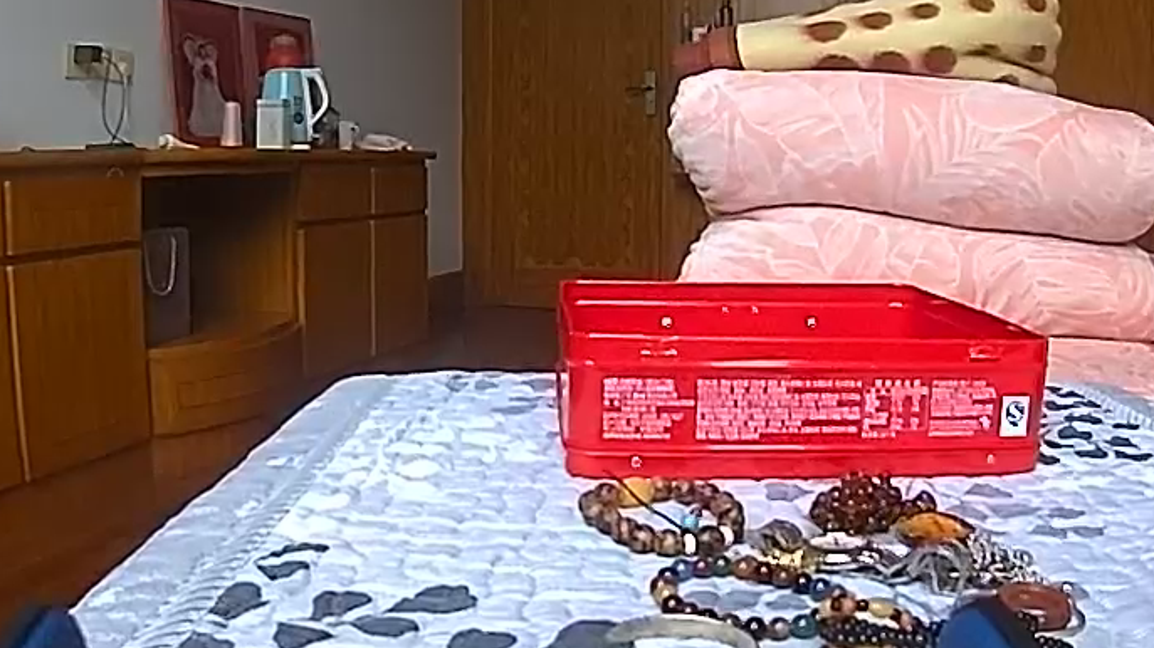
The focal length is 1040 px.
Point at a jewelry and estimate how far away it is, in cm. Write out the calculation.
Position in the image: (607, 506)
Edge pixels: (583, 517), (744, 517)
Apparent size = 744 − 583 = 161 px
Physical size ≈ 6.5 cm
Depth = focal length × physical size / apparent size = 1040 × 6.5 / 161 = 42.0 cm
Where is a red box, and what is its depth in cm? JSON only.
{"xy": [672, 376], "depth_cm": 47.3}
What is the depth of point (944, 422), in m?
0.474
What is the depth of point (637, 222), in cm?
434.9
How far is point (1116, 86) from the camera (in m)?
3.175
